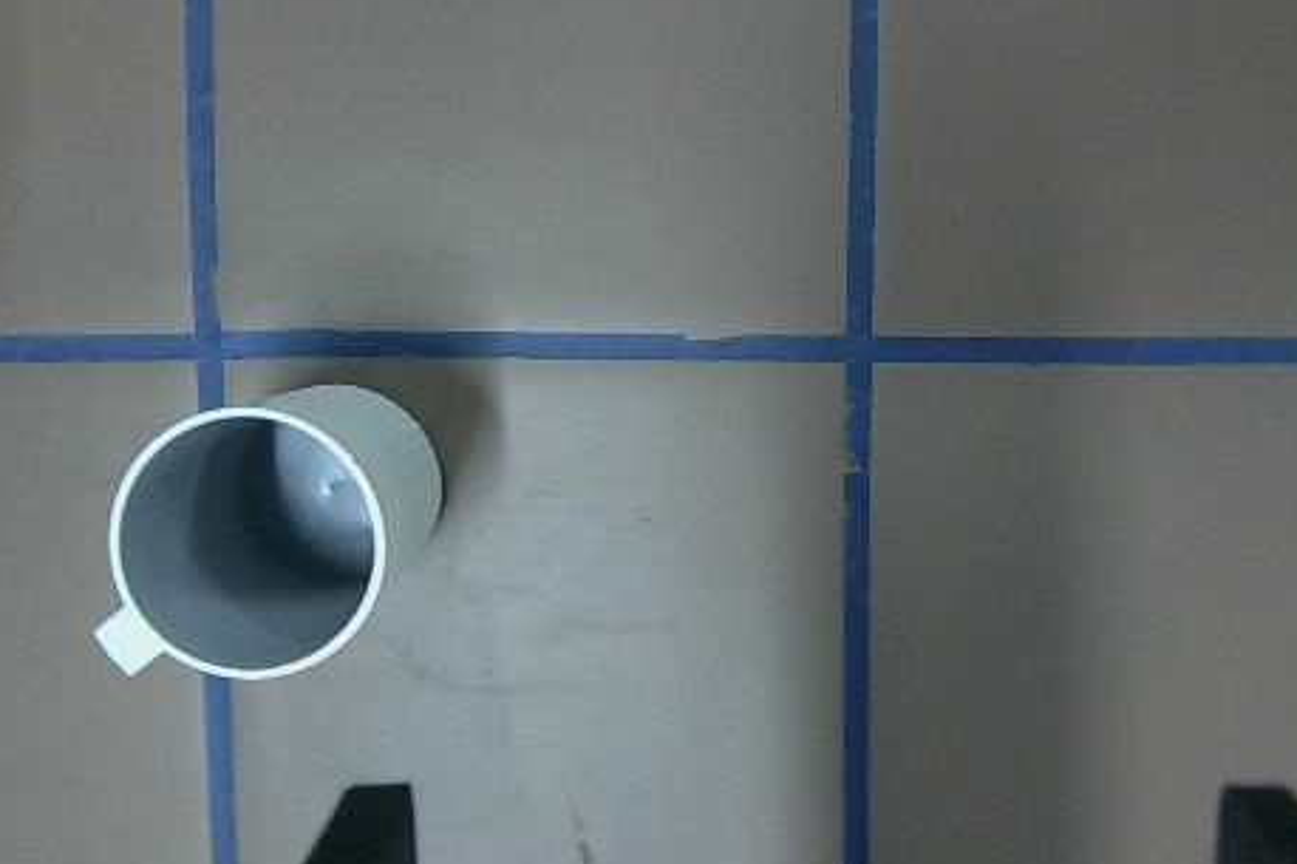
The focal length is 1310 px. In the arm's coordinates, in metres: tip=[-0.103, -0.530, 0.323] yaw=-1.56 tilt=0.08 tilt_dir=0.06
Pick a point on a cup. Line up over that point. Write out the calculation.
Cup: at (264, 522)
Going straight down, the gripper lands at: (749, 474)
Offset right in the image ~ -0.182 m
Offset up in the image ~ -0.015 m
Image right, in the arm's axes = (cos(yaw), sin(yaw)) = (cos(-1.56), sin(-1.56)) = (0.011, -1.000)
Image up, in the arm's axes = (-sin(yaw), cos(yaw)) = (1.000, 0.011)
Move = offset right * image right + offset up * image up = -0.182 * (0.011, -1.000) + (-0.015) * (1.000, 0.011) = (-0.017, 0.182) m
Goal = tip + move = (-0.103, -0.530) + (-0.017, 0.182) = (-0.120, -0.348) m
Length of the move = sqrt((-0.017)**2 + 0.182**2) = 0.183 m
Lined up already (within 0.02 m)? 0.183 >= 0.02, so no
